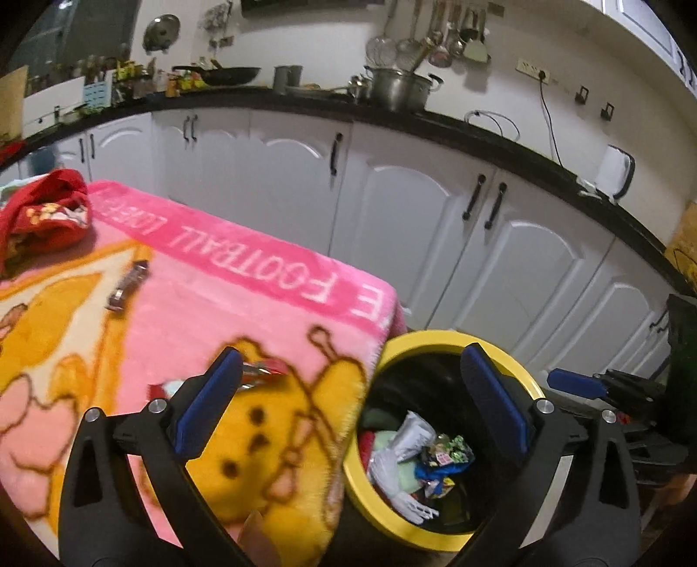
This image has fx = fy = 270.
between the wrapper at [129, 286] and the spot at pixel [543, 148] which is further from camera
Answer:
the spot at pixel [543, 148]
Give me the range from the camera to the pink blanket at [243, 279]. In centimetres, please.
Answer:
27.2cm
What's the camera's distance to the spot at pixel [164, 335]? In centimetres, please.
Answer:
19.3cm
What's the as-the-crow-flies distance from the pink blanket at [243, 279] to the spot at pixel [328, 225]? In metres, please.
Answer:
0.599m
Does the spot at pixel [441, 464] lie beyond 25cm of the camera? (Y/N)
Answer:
Y
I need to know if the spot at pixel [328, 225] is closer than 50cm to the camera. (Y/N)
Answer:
N
